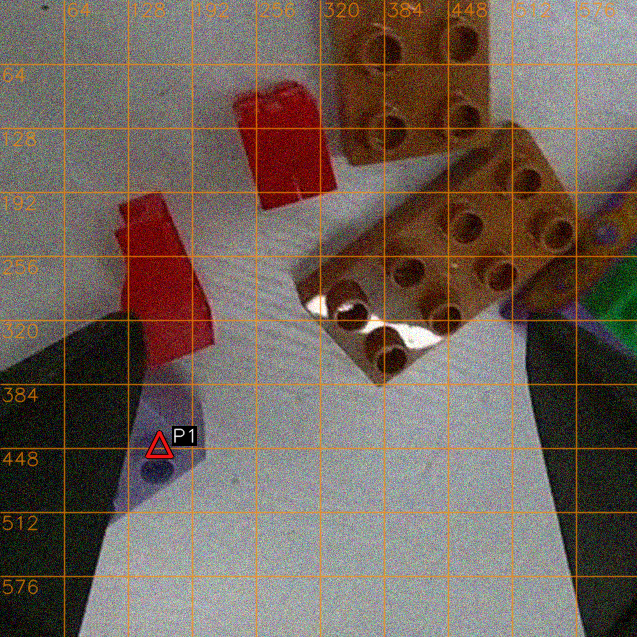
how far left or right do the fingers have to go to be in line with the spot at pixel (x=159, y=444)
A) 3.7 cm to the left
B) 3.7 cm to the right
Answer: A
